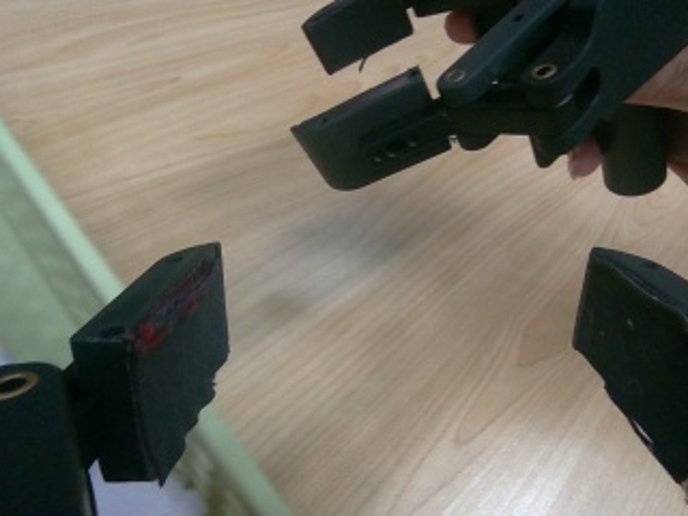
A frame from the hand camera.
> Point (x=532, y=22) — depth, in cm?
11.3
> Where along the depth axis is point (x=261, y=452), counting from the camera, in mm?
189
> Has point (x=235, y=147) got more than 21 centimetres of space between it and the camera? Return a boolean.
True
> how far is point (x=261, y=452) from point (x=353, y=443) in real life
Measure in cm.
3.9
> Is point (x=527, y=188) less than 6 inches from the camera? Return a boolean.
False
